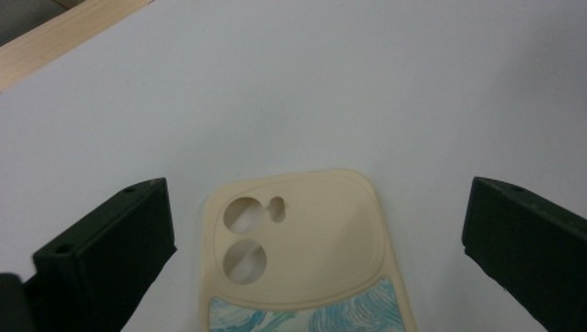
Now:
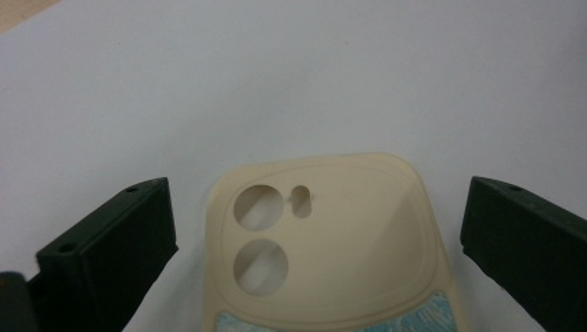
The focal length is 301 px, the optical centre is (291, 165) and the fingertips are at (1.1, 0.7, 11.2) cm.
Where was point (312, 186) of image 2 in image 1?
[287, 197]
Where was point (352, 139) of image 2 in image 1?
[322, 157]
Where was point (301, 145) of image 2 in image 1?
[280, 164]
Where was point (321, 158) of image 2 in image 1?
[295, 174]
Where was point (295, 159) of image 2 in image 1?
[274, 175]
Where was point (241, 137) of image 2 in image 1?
[230, 158]
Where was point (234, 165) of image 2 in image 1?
[225, 181]
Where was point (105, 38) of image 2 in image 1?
[117, 74]
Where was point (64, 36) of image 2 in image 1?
[81, 74]
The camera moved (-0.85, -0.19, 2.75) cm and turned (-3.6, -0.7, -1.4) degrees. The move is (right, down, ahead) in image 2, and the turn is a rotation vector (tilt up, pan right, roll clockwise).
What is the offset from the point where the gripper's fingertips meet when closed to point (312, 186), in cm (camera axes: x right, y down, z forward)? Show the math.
In image 1: (287, 197)
Lens distortion: small
Without the rotation = (287, 197) rotated by (3.6, 0.7, 1.4) degrees = (290, 178)
Parallax in x = 290 - 312 = -22 px
Pixels from centre = 290 - 291 = -1 px
Depth = (focal length * move right - pixels from centre * move ahead) / parallax = (301 * (-0.85) - (-1) * 2.75) / (-22) = (-255.85 - (-2.75)) / (-22) = -253.1 / (-22) = 11.5 cm
Right of the camera = (x - centre x) * depth / focal length = (312 - 291) * 11.5 / 301 = 0.8 cm
Down from the camera = (y - centre y) * depth / focal length = (186 - 165) * 11.5 / 301 = 0.8 cm
From the fingertips = (right, down, depth) - fingertips = (0.8, 0.8, 11.5) - (1.1, 0.7, 11.2) = (-0.3, 0.1, 0.3) cm
If I closed now, would that point be between the fingertips? yes
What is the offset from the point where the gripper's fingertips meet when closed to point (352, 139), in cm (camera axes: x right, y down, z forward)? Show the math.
In image 1: (322, 157)
Lens distortion: small
Without the rotation = (322, 157) rotated by (3.6, 0.7, 1.4) degrees = (326, 139)
Parallax in x = 326 - 352 = -26 px
Pixels from centre = 326 - 291 = 35 px
Depth = (focal length * move right - pixels from centre * move ahead) / parallax = (301 * (-0.85) - 35 * 2.75) / (-26) = (-255.85 - 96.25) / (-26) = -352.1 / (-26) = 13.5 cm
Right of the camera = (x - centre x) * depth / focal length = (352 - 291) * 13.5 / 301 = 2.7 cm
Down from the camera = (y - centre y) * depth / focal length = (139 - 165) * 13.5 / 301 = -1.2 cm
From the fingertips = (right, down, depth) - fingertips = (2.7, -1.2, 13.5) - (1.1, 0.7, 11.2) = (1.6, -1.9, 2.3) cm
If I closed now, would that point be between the fingertips? no
